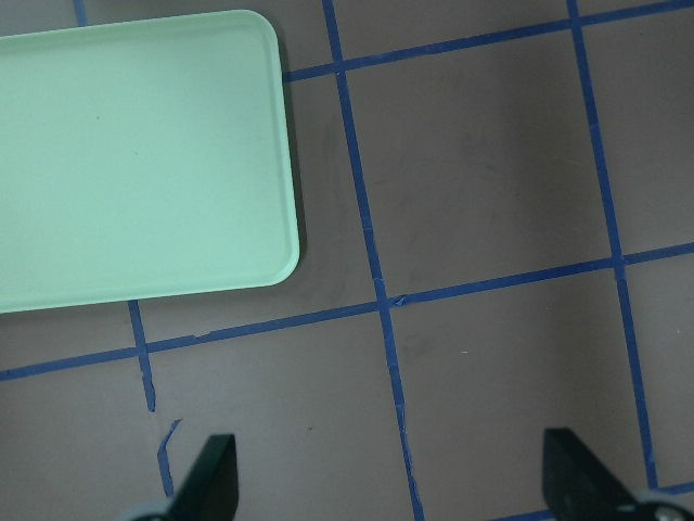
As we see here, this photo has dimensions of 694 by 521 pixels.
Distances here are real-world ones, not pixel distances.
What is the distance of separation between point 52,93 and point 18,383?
0.288 m

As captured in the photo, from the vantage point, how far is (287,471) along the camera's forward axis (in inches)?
19.82

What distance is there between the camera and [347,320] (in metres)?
0.499

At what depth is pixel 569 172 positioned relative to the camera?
49.5cm

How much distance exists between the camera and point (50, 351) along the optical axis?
0.498 m

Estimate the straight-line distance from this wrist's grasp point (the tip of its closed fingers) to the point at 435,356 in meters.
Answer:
0.350

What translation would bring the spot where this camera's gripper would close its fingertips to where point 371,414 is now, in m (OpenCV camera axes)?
(0.011, 0.093, 0.341)

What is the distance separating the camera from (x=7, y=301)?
1.618 feet

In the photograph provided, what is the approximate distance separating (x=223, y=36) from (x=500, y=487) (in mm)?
523

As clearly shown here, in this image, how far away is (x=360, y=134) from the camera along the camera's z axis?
0.493 meters

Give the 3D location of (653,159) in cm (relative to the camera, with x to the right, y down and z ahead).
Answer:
(30.0, -10.2, 49.5)

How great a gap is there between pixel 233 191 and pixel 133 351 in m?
0.187

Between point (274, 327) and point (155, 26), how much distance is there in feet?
1.029

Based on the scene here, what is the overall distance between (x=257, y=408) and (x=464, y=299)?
0.233m

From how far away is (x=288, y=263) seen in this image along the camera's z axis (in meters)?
0.494

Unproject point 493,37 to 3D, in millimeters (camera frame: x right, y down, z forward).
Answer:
(142, -219, 491)

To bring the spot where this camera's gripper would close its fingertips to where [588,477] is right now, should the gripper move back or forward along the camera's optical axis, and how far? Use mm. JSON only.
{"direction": "back", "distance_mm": 42}

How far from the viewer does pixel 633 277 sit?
1.635ft

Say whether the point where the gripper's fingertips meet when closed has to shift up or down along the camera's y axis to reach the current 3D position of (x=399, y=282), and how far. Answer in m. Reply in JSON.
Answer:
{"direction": "up", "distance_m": 0.038}

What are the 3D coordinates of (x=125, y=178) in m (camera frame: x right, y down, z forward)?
(-0.218, -0.082, 0.492)

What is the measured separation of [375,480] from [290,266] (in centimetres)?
23.0

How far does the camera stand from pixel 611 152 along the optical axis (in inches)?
19.46
